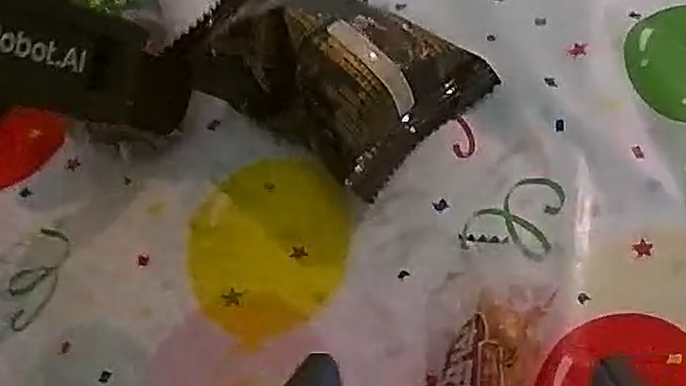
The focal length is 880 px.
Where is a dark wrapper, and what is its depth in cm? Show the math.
Location: (334, 75)
Endpoints: (287, 138), (374, 6)
Size in the image = √((374 - 287)² + (138 - 6)²) = 158 px
Physical size ≈ 4.0 cm
Distance = focal length × physical size / size in the image = 880 × 4.0 / 158 = 22.3 cm
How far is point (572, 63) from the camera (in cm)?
23.7
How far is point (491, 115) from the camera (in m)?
0.227
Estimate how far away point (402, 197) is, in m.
0.213
